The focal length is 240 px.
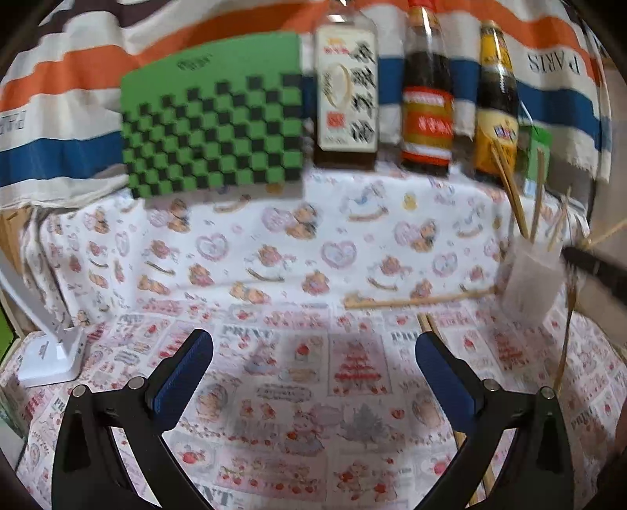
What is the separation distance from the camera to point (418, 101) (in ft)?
0.654

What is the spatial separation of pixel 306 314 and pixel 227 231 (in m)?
0.124

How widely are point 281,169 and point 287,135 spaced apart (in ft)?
0.094

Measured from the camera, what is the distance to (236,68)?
5.37 inches

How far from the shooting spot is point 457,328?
231mm

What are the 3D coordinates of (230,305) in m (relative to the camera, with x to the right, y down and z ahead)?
(-0.098, 0.051, 0.273)

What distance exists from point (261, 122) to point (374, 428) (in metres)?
0.248

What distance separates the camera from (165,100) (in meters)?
0.143

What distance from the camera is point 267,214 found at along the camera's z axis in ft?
0.738

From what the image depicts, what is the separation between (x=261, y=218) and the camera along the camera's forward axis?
226 millimetres

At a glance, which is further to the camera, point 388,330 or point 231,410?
point 388,330

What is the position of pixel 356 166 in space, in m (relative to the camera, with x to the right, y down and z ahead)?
(0.046, -0.099, 0.234)

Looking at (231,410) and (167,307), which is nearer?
(231,410)

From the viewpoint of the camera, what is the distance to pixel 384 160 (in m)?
0.288

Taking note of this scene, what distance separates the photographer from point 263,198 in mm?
216

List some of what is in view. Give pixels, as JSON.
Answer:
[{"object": "chopstick", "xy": [564, 345]}]

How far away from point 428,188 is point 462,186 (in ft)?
0.153

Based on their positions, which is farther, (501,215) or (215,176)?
(501,215)
